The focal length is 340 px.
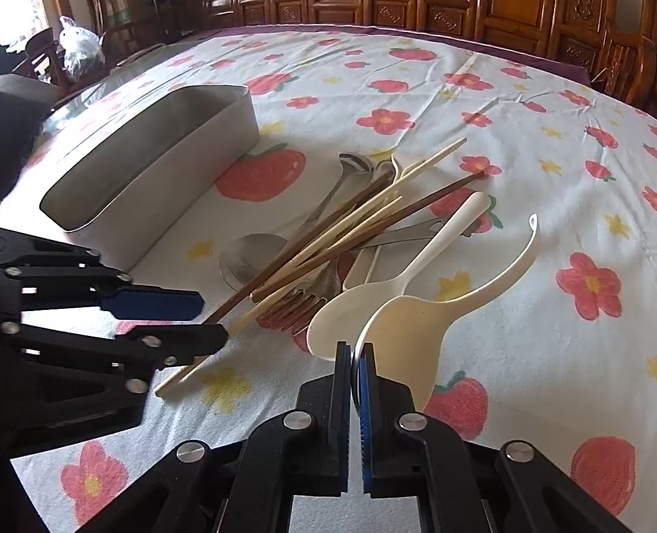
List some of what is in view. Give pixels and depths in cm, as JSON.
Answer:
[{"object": "worktop", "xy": [633, 240], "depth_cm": 19.4}]

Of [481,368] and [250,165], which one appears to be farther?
[250,165]

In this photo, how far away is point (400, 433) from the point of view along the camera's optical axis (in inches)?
2.92

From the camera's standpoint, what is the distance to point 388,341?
0.14m

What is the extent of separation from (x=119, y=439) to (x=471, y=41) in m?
1.33

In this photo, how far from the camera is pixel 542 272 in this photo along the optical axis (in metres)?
0.19

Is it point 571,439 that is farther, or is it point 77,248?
point 77,248

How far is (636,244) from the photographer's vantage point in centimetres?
19.1

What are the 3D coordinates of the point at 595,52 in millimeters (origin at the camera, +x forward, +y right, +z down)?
(685, 852, -711)

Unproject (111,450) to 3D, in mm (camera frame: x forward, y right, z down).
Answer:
(143, -125, 102)

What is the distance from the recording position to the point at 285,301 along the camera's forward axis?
0.640 feet

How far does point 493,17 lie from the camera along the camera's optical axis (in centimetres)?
83.0

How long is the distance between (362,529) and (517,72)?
59.6cm

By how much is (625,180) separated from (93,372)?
1.415 ft

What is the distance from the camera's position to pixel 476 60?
0.45 metres

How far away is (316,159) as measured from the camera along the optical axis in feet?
0.93

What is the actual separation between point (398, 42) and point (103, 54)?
1695 mm

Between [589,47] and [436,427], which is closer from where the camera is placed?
[436,427]
